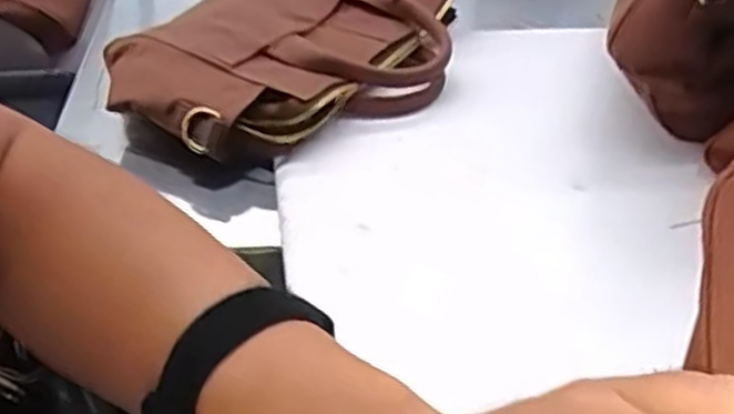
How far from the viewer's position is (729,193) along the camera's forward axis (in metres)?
0.230

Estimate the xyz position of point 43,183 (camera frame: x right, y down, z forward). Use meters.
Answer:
(-0.133, -0.010, 0.343)

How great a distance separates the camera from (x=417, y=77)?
622 millimetres

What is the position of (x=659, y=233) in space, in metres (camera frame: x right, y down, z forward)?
(0.172, 0.016, 0.510)

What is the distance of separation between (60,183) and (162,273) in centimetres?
6.2

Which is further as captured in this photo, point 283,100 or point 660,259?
point 283,100

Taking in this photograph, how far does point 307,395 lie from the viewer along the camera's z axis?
0.272 m

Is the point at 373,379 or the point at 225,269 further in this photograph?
the point at 225,269

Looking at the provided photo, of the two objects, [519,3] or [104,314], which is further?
[519,3]

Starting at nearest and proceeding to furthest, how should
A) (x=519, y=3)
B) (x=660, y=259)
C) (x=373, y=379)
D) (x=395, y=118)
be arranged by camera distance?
1. (x=373, y=379)
2. (x=660, y=259)
3. (x=395, y=118)
4. (x=519, y=3)

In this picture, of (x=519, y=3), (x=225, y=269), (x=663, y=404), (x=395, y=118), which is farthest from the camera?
(x=519, y=3)

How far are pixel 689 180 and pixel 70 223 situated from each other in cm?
38.7

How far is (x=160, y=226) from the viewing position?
0.336 meters

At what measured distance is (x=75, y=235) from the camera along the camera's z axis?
335 mm

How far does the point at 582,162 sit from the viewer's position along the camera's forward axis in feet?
1.886

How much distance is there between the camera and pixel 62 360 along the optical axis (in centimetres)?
34.3

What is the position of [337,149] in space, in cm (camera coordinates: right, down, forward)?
(-2.0, -3.9, 57.8)

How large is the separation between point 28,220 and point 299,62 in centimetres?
31.1

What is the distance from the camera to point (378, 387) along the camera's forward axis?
0.896ft

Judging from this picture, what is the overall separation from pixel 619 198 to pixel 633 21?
0.109 meters

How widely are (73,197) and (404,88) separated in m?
0.324

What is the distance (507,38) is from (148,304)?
0.476 meters

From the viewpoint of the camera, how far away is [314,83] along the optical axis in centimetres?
60.1
